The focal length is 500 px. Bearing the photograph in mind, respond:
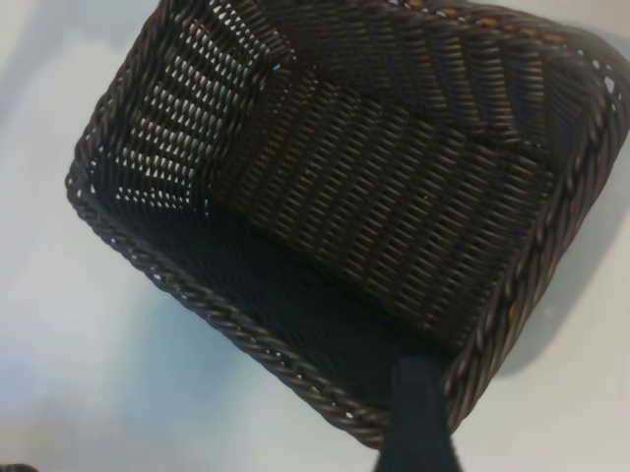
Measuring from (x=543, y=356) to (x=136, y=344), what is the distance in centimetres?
31.9

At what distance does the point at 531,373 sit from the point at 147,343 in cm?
30.1

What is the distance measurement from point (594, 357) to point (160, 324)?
323mm

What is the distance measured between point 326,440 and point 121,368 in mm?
199

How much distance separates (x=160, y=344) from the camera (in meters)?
0.424

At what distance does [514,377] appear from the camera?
29.3 cm

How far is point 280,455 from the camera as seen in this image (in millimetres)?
348

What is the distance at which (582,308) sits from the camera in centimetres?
28.9

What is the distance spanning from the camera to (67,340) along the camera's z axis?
46.8 centimetres

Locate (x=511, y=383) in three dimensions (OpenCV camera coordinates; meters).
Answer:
(0.111, 0.091, 0.292)

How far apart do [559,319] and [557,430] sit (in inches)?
2.37

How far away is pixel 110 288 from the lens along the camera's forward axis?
1.531ft

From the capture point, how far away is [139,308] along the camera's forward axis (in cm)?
44.5

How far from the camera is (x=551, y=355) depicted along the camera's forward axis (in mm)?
289

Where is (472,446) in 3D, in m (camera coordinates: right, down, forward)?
(0.087, 0.127, 0.290)

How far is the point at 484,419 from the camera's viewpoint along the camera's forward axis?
0.292m

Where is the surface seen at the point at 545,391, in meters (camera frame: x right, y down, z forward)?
(0.127, 0.093, 0.284)
